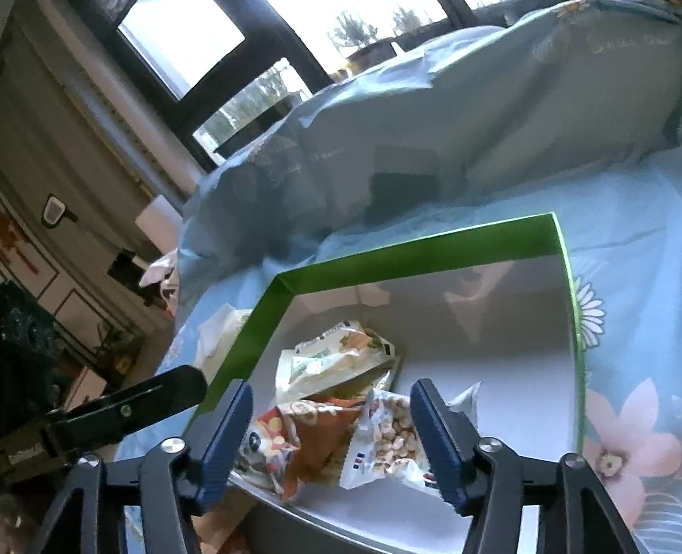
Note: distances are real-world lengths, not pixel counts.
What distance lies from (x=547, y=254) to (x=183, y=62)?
4.793 feet

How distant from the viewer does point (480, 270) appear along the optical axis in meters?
0.220

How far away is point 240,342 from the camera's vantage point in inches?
10.81

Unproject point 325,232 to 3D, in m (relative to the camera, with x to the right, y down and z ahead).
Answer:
(-0.025, -0.070, 0.487)

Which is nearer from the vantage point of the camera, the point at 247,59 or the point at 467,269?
the point at 467,269

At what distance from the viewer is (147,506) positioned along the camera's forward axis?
0.044m

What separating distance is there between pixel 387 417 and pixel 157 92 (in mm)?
1487

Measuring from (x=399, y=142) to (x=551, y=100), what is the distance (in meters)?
0.226

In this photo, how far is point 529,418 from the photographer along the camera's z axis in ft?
0.487

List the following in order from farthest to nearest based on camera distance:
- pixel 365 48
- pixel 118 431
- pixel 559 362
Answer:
pixel 365 48 > pixel 559 362 > pixel 118 431

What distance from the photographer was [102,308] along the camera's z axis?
183.2 cm

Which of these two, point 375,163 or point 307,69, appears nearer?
point 375,163

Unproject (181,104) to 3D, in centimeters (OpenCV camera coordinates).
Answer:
(-67.1, -75.9, 106.6)

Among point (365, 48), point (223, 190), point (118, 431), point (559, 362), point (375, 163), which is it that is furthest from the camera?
point (365, 48)

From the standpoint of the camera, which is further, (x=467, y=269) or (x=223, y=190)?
(x=223, y=190)

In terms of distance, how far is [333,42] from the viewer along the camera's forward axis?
2.965ft

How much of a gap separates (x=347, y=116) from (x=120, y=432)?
18.46 inches

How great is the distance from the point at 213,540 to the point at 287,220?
1.587 feet

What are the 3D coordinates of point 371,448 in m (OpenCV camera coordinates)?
(0.019, 0.101, 0.164)

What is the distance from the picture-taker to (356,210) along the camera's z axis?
472 millimetres

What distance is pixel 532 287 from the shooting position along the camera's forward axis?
0.675ft

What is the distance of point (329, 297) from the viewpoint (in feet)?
1.027

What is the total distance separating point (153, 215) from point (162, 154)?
1.078 feet
